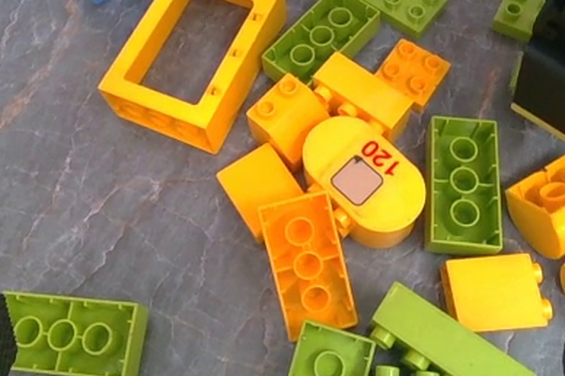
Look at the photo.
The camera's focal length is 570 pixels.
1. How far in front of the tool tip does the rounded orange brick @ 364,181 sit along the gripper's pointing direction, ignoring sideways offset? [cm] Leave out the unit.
15.2
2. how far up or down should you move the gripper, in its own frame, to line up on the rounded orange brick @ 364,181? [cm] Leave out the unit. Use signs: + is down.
7.1
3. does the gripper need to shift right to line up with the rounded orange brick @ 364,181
Yes
